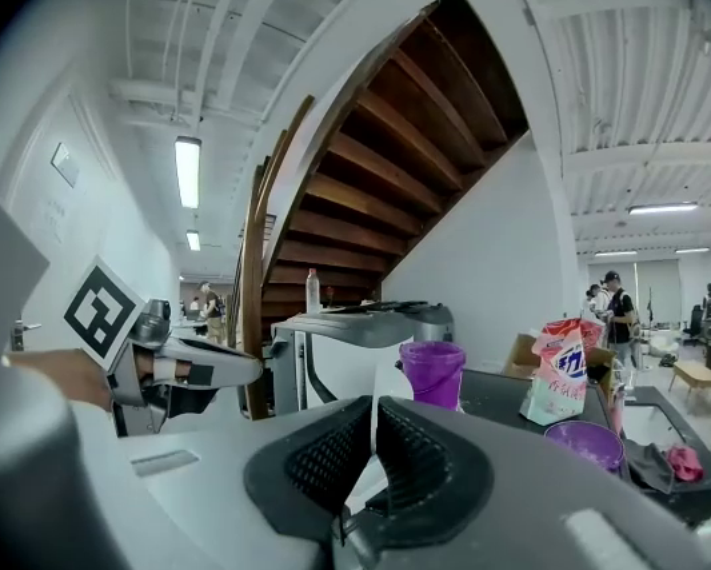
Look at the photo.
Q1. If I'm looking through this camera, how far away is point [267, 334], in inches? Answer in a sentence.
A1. Along the camera's viewing axis, point [267, 334] is 70.5 in out.

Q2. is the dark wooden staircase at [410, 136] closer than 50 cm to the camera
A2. No

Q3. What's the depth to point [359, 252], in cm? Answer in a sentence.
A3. Point [359, 252] lies at roughly 185.8 cm from the camera.

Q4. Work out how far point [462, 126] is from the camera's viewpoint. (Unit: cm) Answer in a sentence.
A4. Measured from the camera, point [462, 126] is 102.9 cm away.

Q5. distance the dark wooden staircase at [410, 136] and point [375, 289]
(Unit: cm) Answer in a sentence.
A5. As the crow flies, the dark wooden staircase at [410, 136] to point [375, 289] is 153.8 cm.

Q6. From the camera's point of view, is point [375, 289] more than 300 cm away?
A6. No

